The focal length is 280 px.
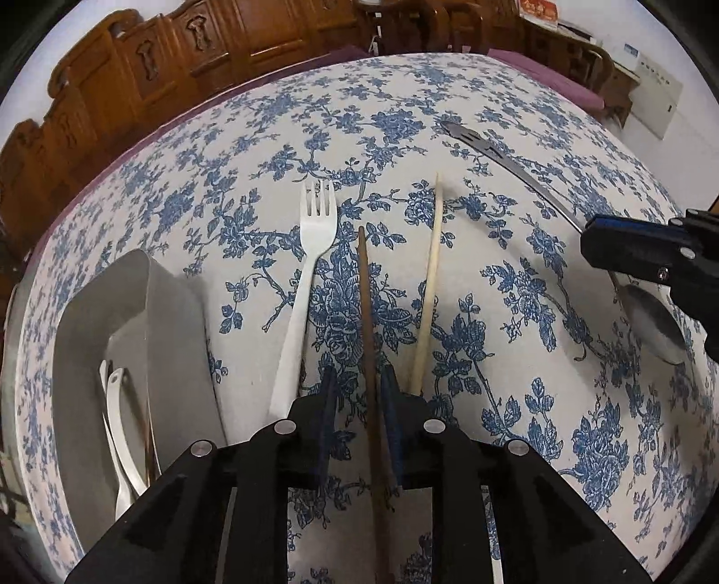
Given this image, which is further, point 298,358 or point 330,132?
point 330,132

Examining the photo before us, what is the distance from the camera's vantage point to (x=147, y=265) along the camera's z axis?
0.123 m

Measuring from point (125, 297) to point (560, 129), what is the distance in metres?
0.460

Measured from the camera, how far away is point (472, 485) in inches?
2.08

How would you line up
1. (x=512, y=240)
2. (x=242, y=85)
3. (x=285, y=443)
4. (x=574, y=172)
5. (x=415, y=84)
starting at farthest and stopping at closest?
(x=242, y=85), (x=415, y=84), (x=574, y=172), (x=512, y=240), (x=285, y=443)

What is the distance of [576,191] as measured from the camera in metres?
0.169

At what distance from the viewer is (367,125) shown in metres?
0.226

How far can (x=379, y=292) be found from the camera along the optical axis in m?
0.149

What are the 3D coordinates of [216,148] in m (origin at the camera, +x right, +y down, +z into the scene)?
(-0.166, -0.184, 0.252)

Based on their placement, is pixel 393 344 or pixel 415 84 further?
pixel 415 84

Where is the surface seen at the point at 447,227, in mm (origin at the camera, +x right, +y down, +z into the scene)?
(55, -49, 163)

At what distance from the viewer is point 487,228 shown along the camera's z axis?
15.9cm

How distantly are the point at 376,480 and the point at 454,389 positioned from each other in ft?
0.187

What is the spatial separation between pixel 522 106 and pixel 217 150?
37.8cm

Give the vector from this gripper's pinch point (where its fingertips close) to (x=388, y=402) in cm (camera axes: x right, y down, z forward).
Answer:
(1.1, 0.0, -3.7)

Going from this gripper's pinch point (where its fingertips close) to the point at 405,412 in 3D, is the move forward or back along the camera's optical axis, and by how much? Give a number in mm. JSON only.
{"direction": "back", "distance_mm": 44}

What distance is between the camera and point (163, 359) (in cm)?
10.0

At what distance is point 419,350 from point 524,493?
89 mm

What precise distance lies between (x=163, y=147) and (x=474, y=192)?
44.3cm

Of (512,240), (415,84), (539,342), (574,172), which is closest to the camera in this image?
(539,342)

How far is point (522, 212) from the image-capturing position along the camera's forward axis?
0.534ft

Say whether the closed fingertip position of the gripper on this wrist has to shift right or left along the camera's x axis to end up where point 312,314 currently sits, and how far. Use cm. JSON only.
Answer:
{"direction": "left", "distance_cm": 2.5}

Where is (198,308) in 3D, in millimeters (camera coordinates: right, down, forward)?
(-100, 2, 152)

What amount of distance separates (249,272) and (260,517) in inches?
5.81

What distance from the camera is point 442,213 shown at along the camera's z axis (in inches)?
6.58

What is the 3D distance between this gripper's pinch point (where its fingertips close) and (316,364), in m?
0.023
